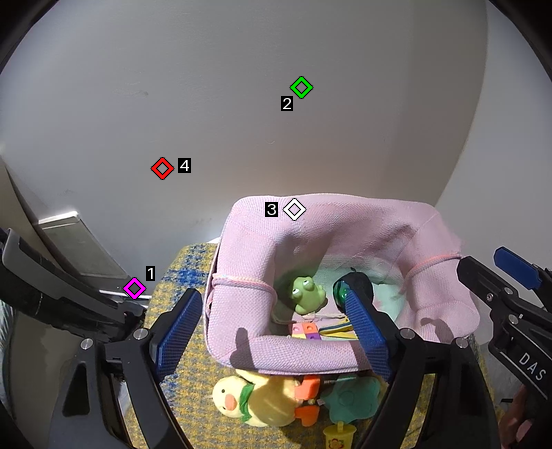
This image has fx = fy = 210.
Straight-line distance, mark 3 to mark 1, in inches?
26.2

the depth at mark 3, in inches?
9.2

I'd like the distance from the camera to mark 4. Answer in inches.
12.4

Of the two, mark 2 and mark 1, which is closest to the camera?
mark 2

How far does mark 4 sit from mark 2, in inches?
10.2

